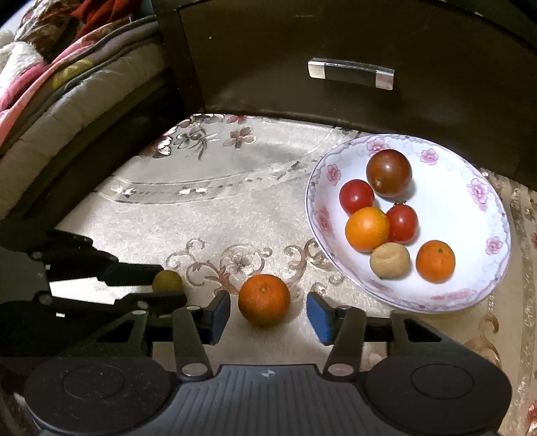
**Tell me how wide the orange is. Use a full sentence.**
The physical width of the orange comes out to 0.030 m.

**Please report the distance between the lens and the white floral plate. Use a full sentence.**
By my estimate, the white floral plate is 0.168 m from the camera.

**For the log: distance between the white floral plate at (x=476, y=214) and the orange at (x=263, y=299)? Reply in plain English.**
Straight-line distance, the white floral plate to the orange: 0.201 m.

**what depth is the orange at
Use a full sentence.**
By my estimate, the orange is 0.132 m from the camera.

